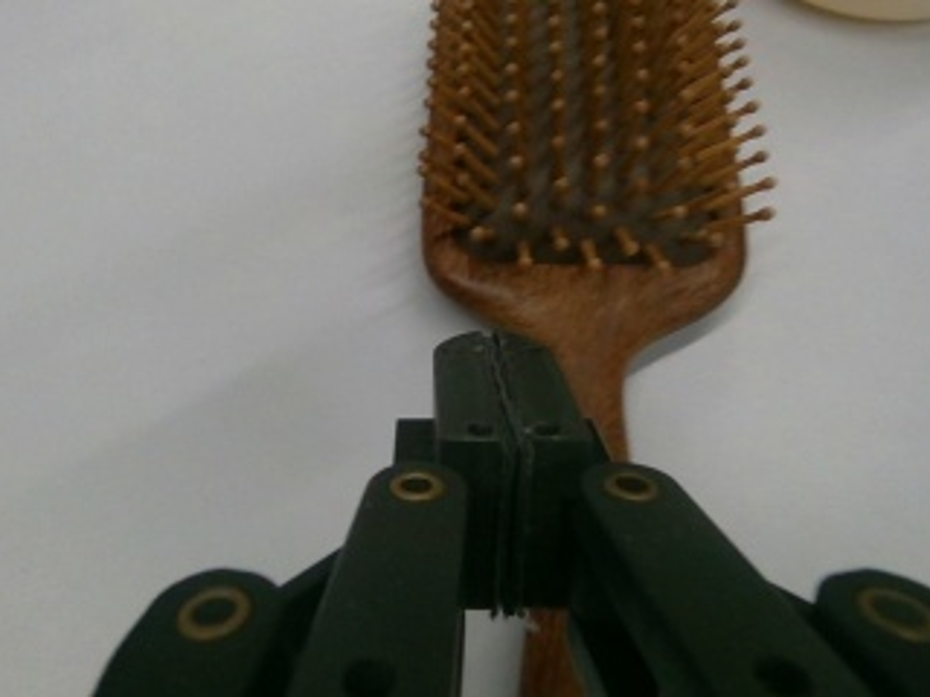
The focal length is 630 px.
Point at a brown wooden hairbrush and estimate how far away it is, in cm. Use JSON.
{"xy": [585, 219], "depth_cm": 14.5}
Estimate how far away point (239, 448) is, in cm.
15.9
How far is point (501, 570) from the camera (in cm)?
8.2
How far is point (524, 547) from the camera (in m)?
0.08
